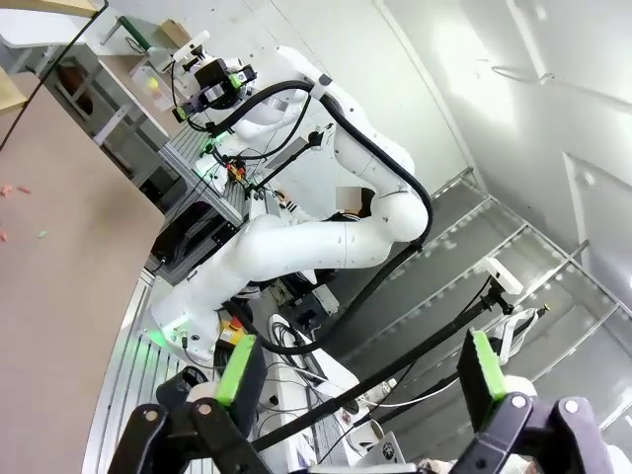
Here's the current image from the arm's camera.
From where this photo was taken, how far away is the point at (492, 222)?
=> It's about 324.8 cm away.
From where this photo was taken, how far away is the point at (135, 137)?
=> It's about 277.4 cm away.
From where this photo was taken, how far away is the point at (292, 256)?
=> It's about 76.1 cm away.
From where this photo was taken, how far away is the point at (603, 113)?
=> It's about 136.0 cm away.
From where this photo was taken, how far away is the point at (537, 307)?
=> It's about 239.1 cm away.
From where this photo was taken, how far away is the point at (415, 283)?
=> It's about 336.0 cm away.
